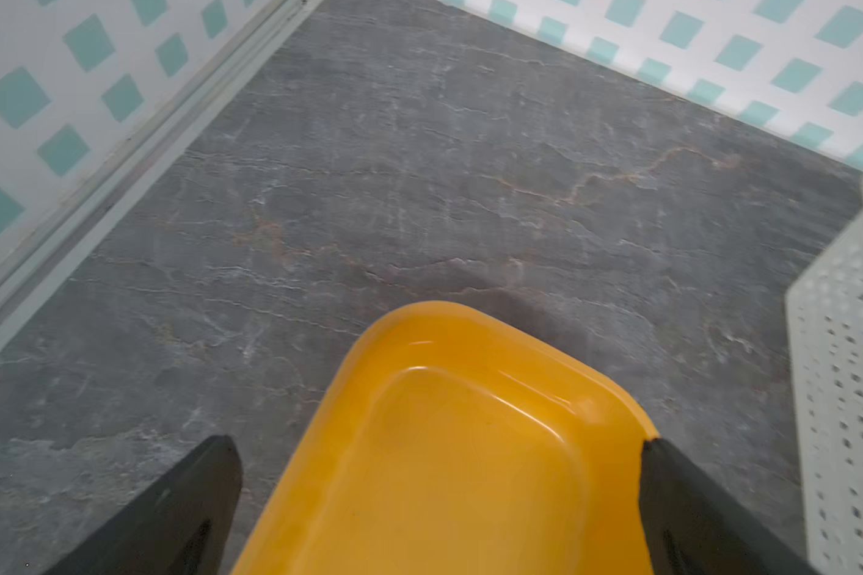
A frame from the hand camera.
the orange-yellow plastic tray at x=458, y=490 lateral offset (centimetres) ... 1.4 right
tool tip to the orange-yellow plastic tray at x=458, y=490 along axis (centimetres) ... 8.0
Aim at the orange-yellow plastic tray at x=458, y=490 image vertical direction ... down
